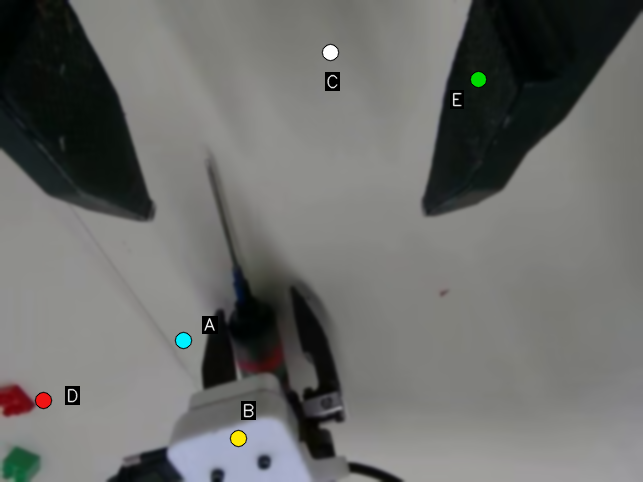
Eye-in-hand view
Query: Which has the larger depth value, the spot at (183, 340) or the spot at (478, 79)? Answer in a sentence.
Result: Between the spot at (183, 340) and the spot at (478, 79), the one lying at greater depth is the spot at (183, 340).
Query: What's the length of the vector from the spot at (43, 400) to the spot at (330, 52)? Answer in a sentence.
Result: Measured in 3D, the distance from the spot at (43, 400) to the spot at (330, 52) is 47.0 centimeters.
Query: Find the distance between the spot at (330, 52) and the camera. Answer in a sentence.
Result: From the lens, the spot at (330, 52) is about 18.3 centimeters away.
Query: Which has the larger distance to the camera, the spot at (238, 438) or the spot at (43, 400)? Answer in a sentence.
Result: Of the spot at (238, 438) and the spot at (43, 400), the one sitting further away is the spot at (43, 400).
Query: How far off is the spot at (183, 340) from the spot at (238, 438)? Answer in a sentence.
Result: In the real scene, the spot at (238, 438) and the spot at (183, 340) are separated by 18.9 centimeters, point to point.
